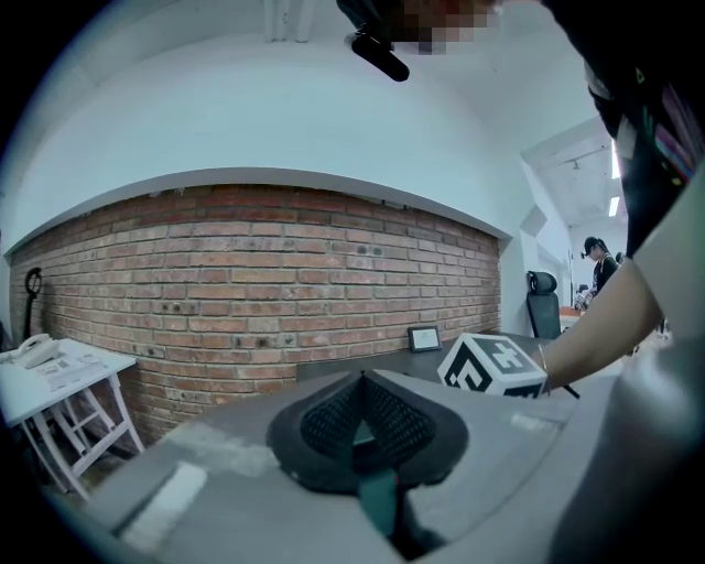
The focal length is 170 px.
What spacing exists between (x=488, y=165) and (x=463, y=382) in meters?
1.468

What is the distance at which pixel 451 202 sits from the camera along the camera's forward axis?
66.7 centimetres

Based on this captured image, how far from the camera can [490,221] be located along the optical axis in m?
0.783

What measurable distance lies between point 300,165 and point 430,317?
82.6 cm

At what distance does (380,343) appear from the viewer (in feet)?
2.189

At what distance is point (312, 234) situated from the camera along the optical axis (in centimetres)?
59.8

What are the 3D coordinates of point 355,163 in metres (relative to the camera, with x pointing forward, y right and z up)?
(0.520, 0.000, 0.432)

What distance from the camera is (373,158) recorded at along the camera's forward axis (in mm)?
544

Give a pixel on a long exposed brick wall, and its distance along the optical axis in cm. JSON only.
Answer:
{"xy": [275, 264], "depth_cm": 55.2}

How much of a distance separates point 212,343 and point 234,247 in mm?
351

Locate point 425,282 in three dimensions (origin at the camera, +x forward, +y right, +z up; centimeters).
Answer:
(75.7, 33.6, 0.6)

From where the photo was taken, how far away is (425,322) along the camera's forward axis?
2.451ft

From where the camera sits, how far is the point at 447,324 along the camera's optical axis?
0.795m

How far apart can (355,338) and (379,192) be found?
22.91 inches

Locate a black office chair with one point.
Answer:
(543, 304)

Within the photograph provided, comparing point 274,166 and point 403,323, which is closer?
point 274,166

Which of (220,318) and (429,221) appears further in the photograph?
(429,221)

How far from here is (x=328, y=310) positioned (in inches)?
23.88

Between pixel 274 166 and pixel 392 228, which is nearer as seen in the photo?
pixel 274 166
